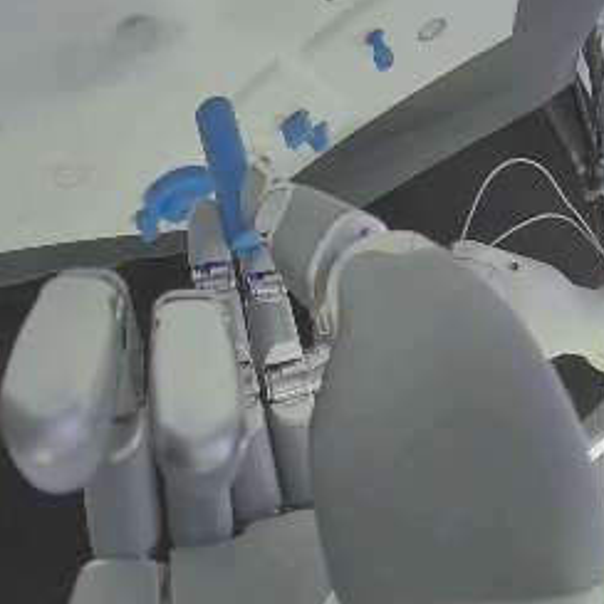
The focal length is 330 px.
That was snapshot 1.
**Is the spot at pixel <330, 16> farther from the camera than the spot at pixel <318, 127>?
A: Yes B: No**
B

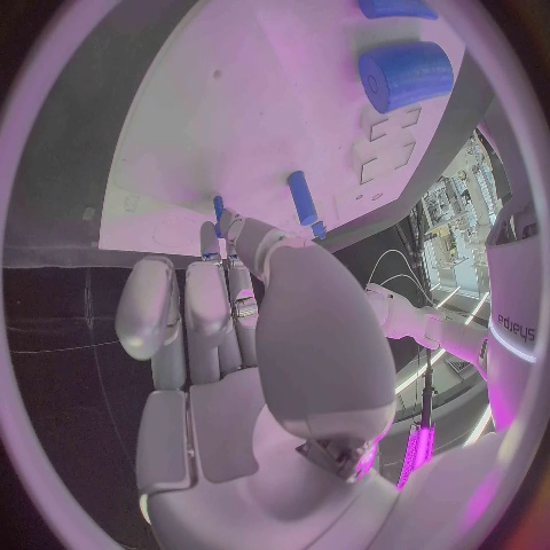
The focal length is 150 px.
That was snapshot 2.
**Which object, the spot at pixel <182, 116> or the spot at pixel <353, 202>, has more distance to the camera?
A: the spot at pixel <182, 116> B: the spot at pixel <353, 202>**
B

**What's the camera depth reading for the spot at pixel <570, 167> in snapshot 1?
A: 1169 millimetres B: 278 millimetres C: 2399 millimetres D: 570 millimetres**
D

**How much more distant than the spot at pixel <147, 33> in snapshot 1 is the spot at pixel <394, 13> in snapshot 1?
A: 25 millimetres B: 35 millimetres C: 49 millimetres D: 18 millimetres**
C

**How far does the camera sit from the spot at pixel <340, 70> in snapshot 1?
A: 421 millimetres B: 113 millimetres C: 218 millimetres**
C

